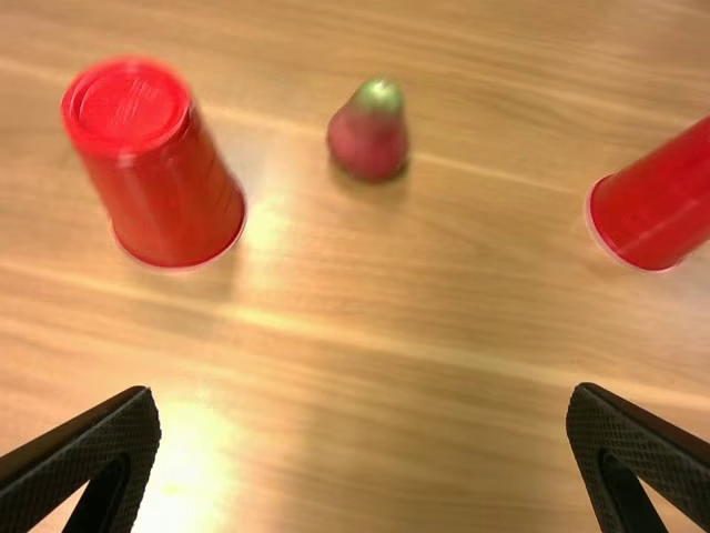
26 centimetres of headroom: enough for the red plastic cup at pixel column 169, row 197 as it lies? yes
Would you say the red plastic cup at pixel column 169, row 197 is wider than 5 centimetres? yes
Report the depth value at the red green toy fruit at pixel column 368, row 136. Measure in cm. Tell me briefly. I'd estimate 30.3 centimetres.
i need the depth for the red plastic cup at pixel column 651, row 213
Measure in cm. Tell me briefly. 31.8 centimetres, roughly.
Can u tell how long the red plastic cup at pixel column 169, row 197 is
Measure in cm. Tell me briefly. 13.2 centimetres or so.
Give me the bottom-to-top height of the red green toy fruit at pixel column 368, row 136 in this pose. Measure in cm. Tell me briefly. Its top is 7.9 centimetres up.
